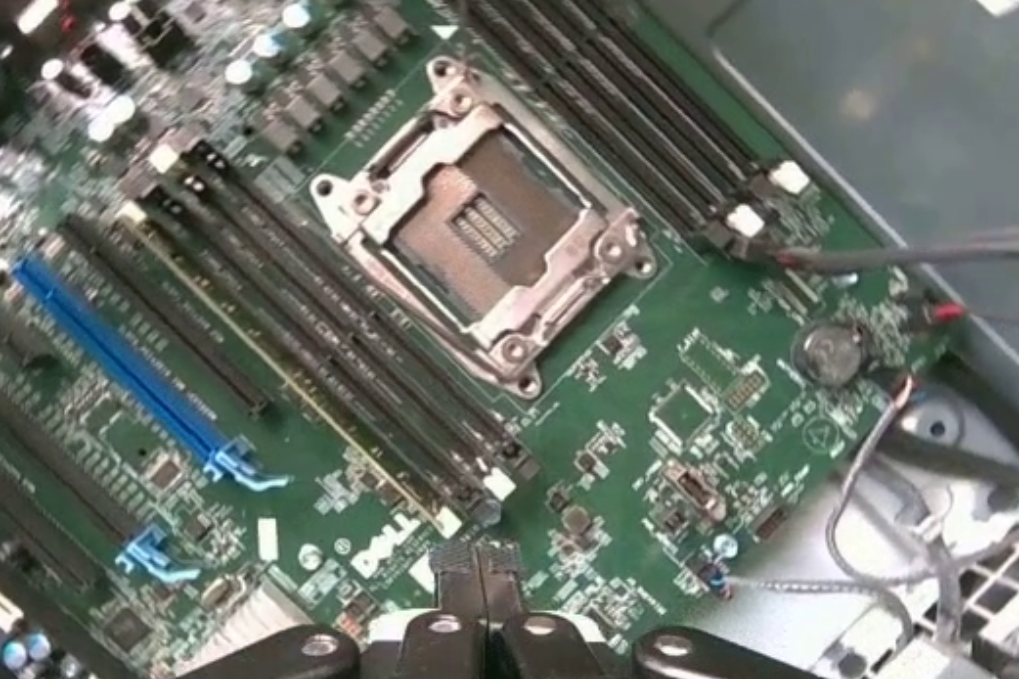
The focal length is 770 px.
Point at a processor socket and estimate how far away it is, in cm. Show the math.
Position in the image: (478, 220)
Endpoints: (392, 138), (576, 313)
Span in the image = √((576 − 392)² + (313 − 138)²) = 254 px
Actual span ≈ 8.3 cm
Distance = focal length × actual span / span in the image = 770 × 8.3 / 254 = 25.2 cm
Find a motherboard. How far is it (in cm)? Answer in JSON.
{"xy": [345, 267], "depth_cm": 25.7}
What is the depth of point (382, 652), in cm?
10.5
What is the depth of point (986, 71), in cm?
17.4
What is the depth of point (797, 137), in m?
0.253
